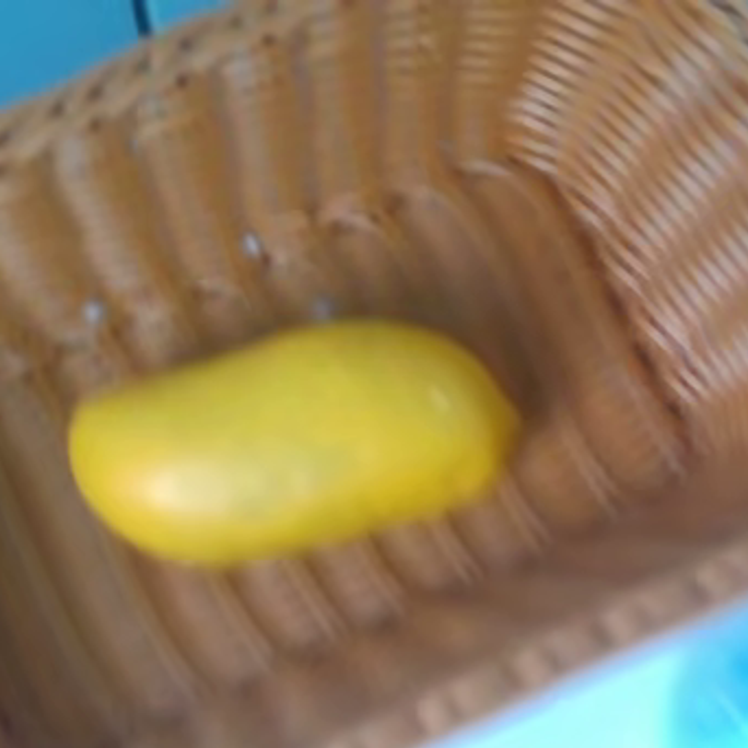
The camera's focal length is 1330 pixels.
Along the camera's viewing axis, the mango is 378 mm out.
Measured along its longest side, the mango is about 126 mm.
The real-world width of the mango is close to 63 mm.
